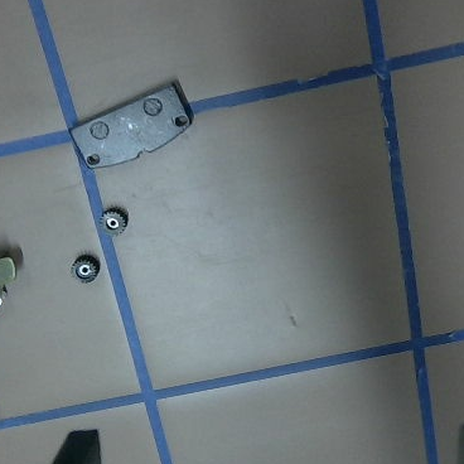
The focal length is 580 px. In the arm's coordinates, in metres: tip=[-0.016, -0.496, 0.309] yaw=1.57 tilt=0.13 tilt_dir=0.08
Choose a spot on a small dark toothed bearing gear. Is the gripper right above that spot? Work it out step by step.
Small dark toothed bearing gear: at (85, 267)
Spot straight below the gripper: (243, 204)
Error right in the picture ≈ -0.131 m
Error up in the picture ≈ -0.050 m
Picture right, in the arm's axes = (cos(yaw), sin(yaw)) = (cos(1.57), sin(1.57)) = (0.001, 1.000)
Picture up, in the arm's axes = (-sin(yaw), cos(yaw)) = (-1.000, 0.001)
Move = error right · picture right + error up · picture up = -0.131 · (0.001, 1.000) + (-0.050) · (-1.000, 0.001) = (0.050, -0.131) m
New position = tip + move = (-0.016, -0.496) + (0.050, -0.131) = (0.034, -0.627) m
Distance to move = √(0.050² + (-0.131)²) = 0.140 m
Lined up (within 0.02 m)? 0.140 ≥ 0.02, so no
